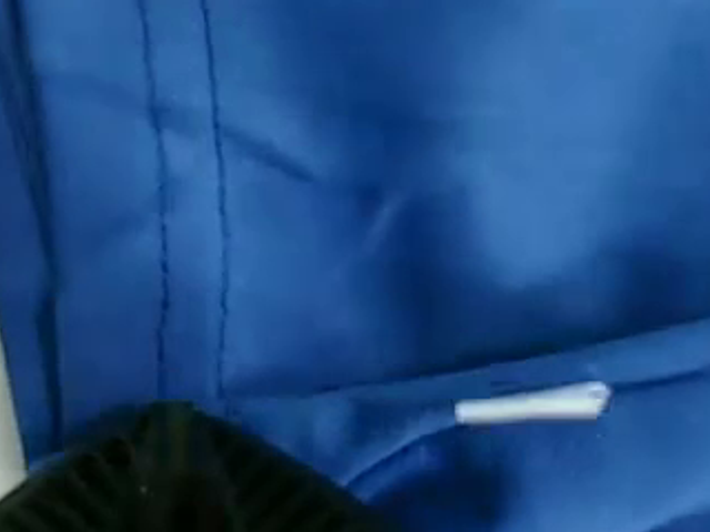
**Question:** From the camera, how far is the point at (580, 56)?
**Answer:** About 123 mm.

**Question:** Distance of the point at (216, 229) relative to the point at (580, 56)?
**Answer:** About 48 mm.

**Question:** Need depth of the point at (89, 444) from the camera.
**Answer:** About 114 mm.

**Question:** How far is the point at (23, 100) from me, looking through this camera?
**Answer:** About 116 mm.

